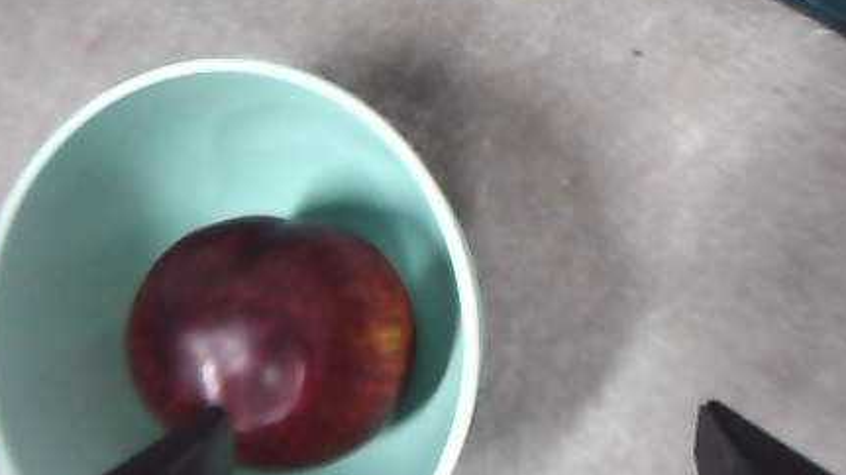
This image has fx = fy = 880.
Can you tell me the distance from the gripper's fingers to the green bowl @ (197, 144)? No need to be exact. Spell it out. thirteen centimetres
